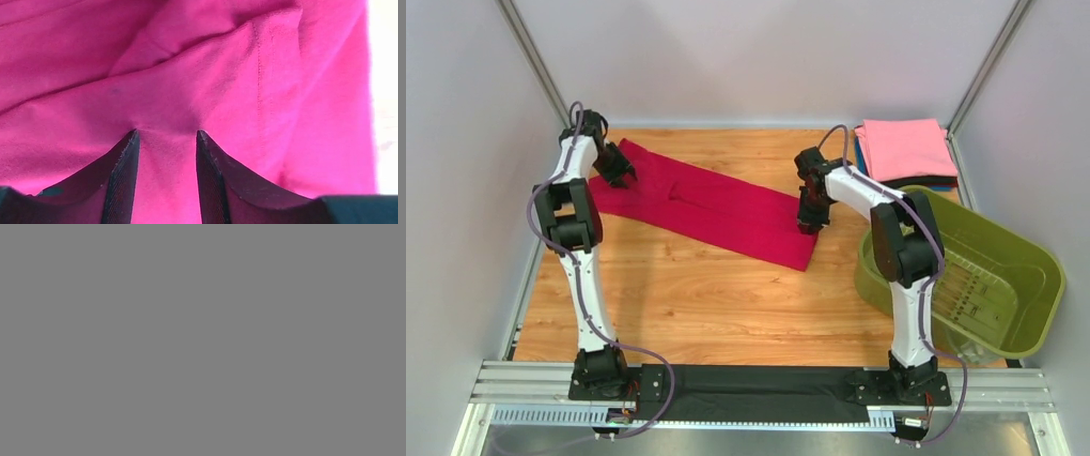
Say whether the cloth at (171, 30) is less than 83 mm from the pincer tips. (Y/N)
Y
